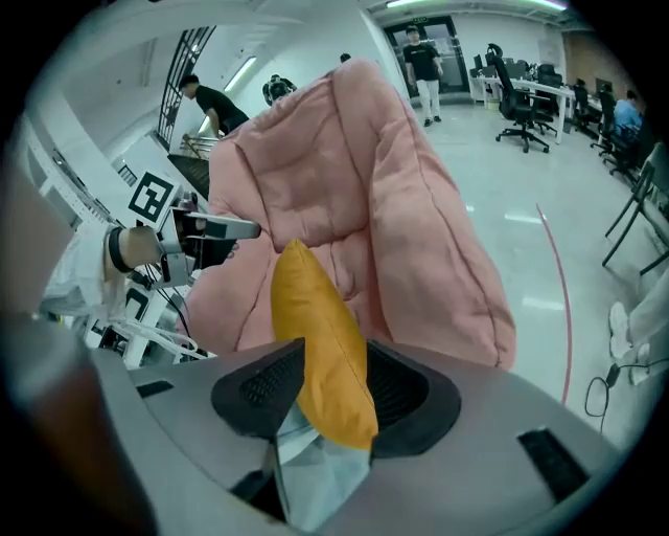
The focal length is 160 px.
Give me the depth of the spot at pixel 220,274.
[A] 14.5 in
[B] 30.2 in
[A]

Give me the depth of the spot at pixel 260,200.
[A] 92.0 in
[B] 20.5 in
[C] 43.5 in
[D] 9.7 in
[B]

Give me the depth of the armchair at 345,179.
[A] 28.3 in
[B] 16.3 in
[B]

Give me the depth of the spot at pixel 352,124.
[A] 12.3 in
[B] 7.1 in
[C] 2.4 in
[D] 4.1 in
[A]

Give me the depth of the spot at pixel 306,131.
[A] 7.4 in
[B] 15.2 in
[B]

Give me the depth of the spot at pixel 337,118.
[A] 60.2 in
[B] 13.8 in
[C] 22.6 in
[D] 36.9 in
[B]

